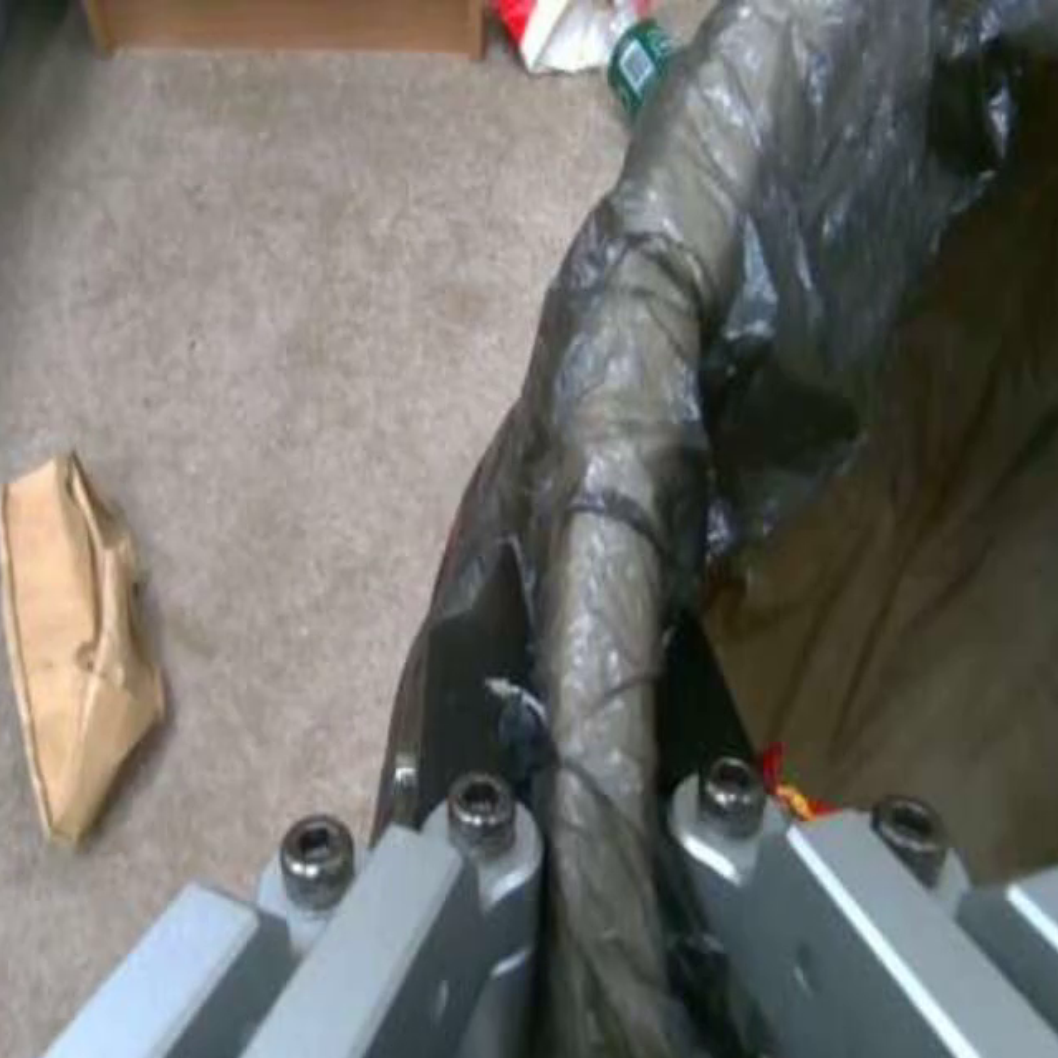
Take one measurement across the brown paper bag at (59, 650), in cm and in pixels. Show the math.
Actual size ≈ 8.4 cm
Endpoints: (10, 659), (139, 636)
Apparent size = sqrt((139 - 10)^2 + (659 - 636)^2) = 131 px
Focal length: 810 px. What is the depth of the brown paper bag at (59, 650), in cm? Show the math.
Distance from the camera = focal length * actual size / apparent size = 810 * 8.4 / 131 = 51.9 cm
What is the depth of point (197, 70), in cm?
83.2
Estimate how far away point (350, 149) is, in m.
0.772
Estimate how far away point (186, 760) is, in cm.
52.3
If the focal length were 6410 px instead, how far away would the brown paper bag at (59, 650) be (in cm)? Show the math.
Distance from the camera = focal length * actual size / apparent size = 6410 * 8.4 / 131 = 411.0 cm
